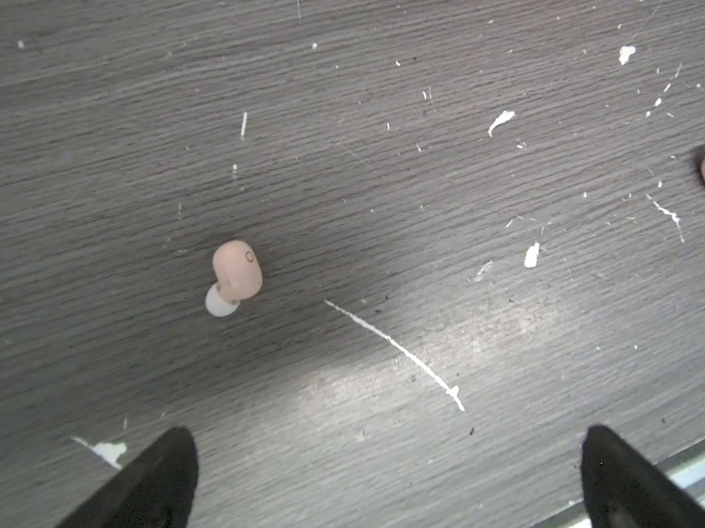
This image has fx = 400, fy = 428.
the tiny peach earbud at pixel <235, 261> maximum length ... 27 millimetres
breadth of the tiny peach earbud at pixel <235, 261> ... 17 millimetres
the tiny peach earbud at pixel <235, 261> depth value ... 150 millimetres
